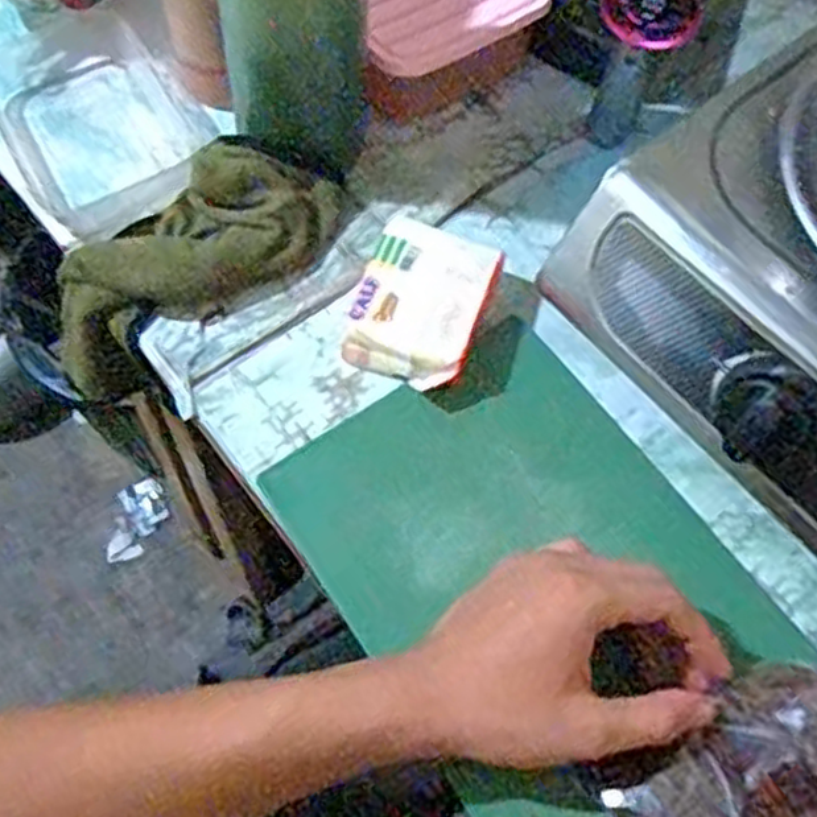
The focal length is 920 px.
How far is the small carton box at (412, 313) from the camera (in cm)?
55.0
